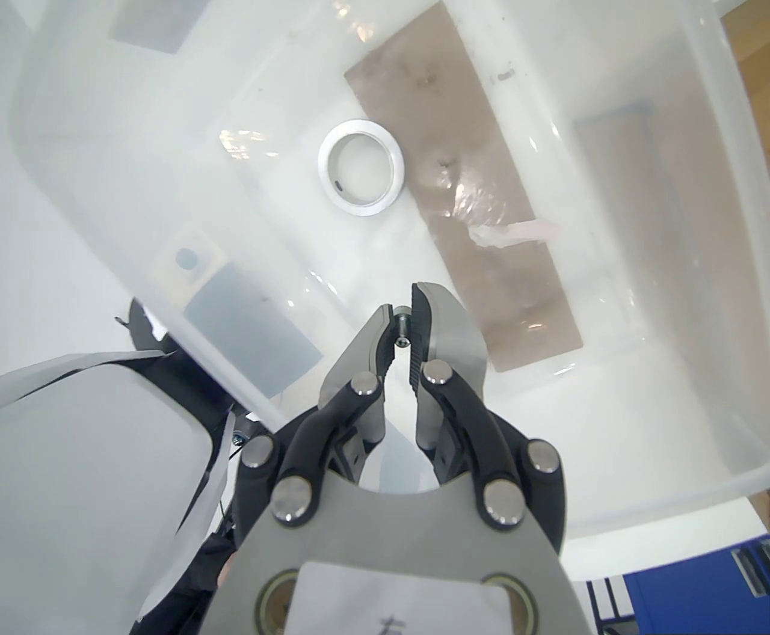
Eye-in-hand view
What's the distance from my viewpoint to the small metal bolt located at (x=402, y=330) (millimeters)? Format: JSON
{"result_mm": 122}
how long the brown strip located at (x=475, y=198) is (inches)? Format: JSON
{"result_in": 8.5}
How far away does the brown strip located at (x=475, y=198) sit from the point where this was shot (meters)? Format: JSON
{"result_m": 0.167}
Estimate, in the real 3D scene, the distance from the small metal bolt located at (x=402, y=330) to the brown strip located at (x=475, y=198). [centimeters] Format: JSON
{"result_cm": 9.6}
